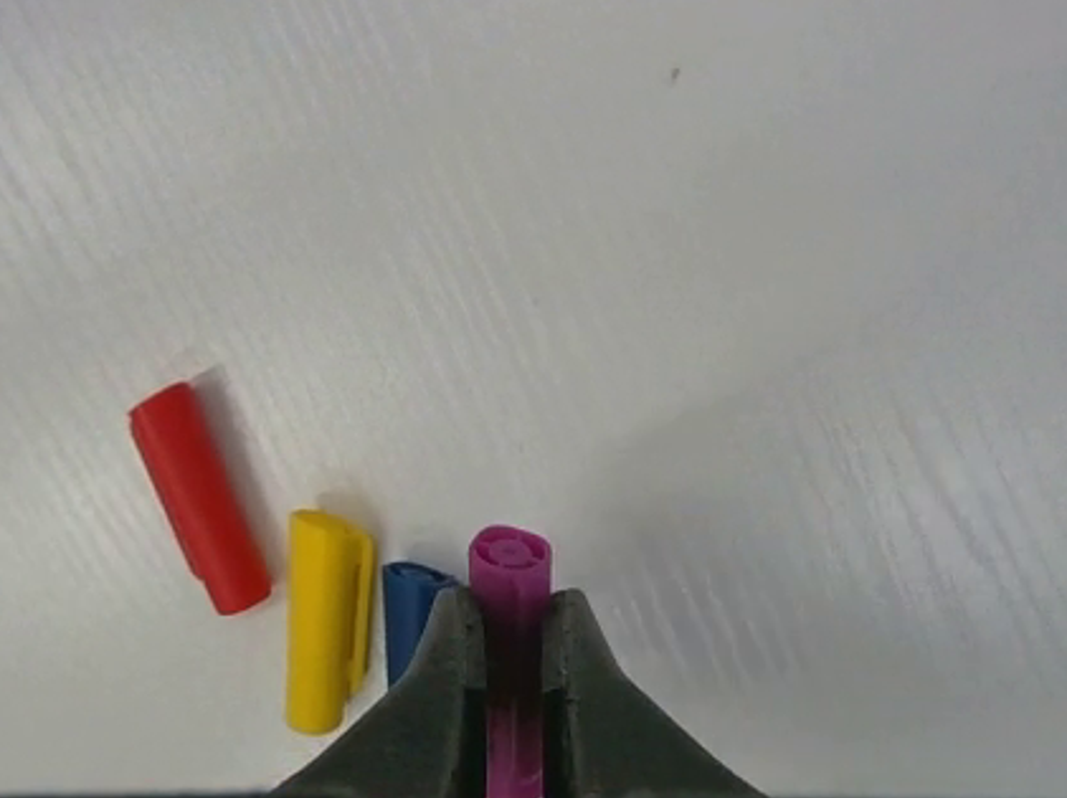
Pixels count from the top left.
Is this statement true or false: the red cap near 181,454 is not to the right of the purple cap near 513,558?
true
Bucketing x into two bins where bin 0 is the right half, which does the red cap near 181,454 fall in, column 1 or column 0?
column 1
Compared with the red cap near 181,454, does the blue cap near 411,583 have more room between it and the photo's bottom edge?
no
